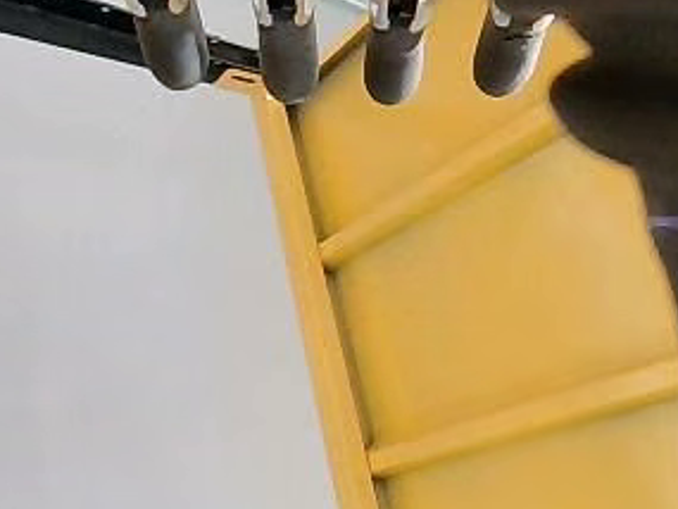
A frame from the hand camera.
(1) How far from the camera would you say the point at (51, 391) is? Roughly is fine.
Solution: ~725 mm.
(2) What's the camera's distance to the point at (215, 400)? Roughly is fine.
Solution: ~820 mm.
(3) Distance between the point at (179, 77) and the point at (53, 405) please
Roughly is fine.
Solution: ~624 mm.
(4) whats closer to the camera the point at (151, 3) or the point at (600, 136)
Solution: The point at (600, 136).
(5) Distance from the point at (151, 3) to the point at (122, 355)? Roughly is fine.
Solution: ~671 mm.
